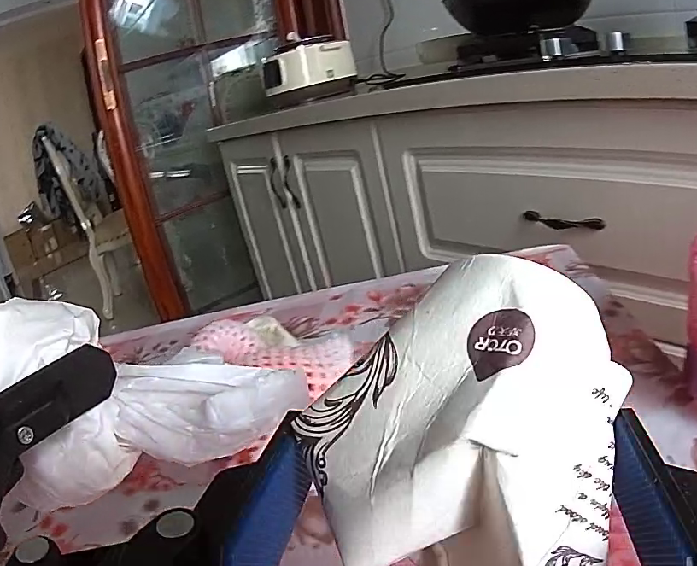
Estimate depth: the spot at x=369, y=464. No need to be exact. 94 millimeters
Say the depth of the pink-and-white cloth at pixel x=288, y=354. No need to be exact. 351 millimeters
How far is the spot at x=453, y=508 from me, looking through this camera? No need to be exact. 86 millimeters
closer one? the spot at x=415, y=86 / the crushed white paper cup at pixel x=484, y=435 the crushed white paper cup at pixel x=484, y=435
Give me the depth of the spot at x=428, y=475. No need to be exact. 86 millimeters
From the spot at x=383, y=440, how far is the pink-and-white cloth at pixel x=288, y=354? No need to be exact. 261 millimeters
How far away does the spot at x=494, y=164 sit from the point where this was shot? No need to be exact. 751 millimeters
